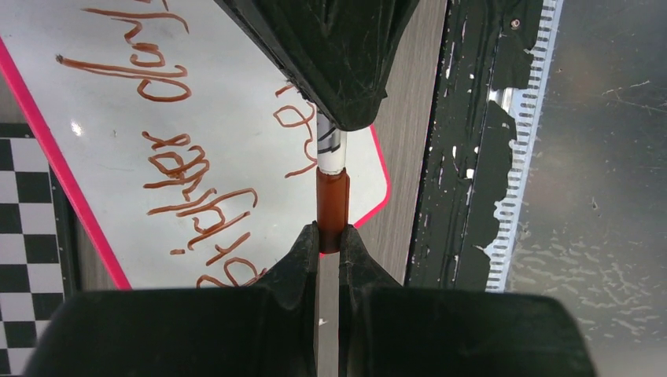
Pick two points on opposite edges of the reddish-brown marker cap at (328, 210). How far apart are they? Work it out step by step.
Actual size ≈ 1.2 cm
Endpoints: (317, 210), (348, 210)
Size in pixels = 348 - 317 = 31 px
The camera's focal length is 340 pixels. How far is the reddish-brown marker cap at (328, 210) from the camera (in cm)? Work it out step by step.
Depth = focal length × actual size / size in pixels = 340 × 1.2 / 31 = 13.2 cm
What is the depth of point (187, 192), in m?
0.218
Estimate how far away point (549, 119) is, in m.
0.408
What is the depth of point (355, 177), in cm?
34.8
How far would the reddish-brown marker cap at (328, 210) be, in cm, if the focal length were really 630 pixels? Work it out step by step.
Depth = focal length × actual size / size in pixels = 630 × 1.2 / 31 = 24.4 cm
